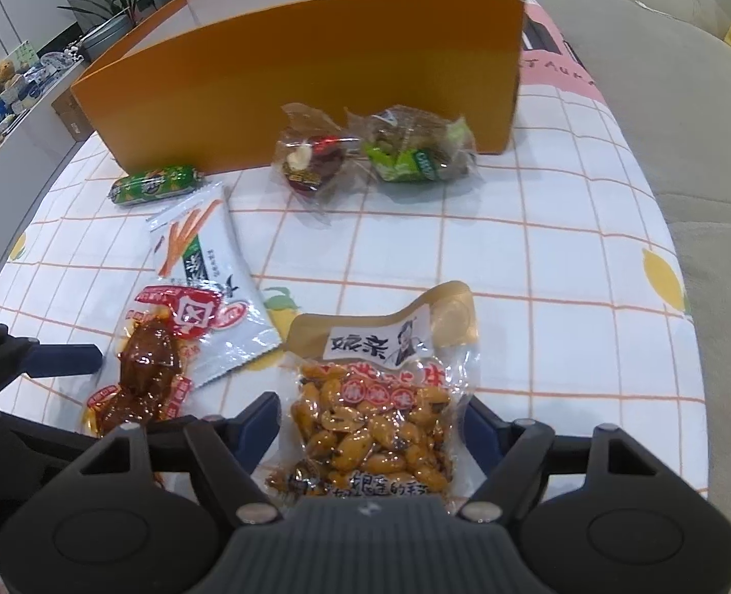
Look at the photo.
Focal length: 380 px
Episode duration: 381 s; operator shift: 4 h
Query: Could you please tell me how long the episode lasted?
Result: 381 s
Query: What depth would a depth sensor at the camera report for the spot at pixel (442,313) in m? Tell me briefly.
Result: Roughly 0.143 m from the viewpoint.
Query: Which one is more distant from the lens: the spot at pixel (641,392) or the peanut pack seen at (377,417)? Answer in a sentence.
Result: My answer is the spot at pixel (641,392).
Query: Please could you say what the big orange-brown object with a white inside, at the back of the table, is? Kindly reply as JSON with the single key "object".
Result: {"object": "box"}
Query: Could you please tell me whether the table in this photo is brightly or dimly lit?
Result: Brightly lit
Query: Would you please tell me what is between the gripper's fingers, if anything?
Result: A clear-fronted pack of nut-like snacks
